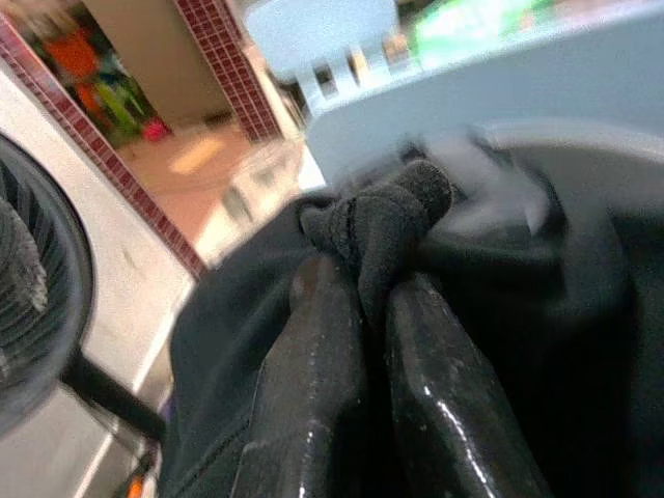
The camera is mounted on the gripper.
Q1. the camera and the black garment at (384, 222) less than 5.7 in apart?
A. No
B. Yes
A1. B

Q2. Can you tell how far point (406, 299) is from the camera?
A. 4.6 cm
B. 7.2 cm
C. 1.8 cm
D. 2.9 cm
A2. B

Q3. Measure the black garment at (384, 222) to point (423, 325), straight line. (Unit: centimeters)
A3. 2.2 cm

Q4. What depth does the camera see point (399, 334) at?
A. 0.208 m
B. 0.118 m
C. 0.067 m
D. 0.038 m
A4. C

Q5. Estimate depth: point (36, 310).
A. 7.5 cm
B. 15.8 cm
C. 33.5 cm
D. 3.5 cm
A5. C

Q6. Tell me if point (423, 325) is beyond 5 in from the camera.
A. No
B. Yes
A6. A

